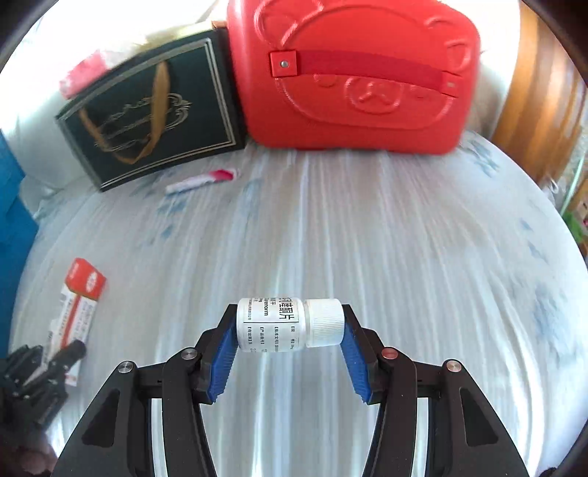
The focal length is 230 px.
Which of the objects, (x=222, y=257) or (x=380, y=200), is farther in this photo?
(x=380, y=200)

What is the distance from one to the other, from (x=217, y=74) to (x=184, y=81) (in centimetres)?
4.1

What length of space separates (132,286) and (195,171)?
0.172 m

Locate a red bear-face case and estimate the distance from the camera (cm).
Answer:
[360,73], 16.5 cm

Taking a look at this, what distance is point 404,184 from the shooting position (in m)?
0.228

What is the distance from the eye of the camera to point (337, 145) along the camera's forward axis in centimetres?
24.7

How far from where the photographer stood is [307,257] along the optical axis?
18.7 cm

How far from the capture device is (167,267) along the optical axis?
19.4 centimetres

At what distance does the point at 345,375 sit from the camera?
0.441 feet

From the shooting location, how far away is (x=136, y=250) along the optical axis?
20.9 centimetres

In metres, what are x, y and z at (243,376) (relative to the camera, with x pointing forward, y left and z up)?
(0.139, 0.032, -0.088)

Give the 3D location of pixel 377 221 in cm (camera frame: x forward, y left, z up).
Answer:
(20.2, -8.3, 2.8)

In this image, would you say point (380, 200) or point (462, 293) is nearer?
point (462, 293)

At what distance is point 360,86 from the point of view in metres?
0.177

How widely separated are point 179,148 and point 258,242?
199mm

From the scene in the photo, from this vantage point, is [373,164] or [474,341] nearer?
[474,341]

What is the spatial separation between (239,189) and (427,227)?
0.203 m

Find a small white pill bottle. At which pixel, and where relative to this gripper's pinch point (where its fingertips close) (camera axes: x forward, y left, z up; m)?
[290,325], offset (-0.031, 0.001, 0.003)

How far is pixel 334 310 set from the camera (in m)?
0.105
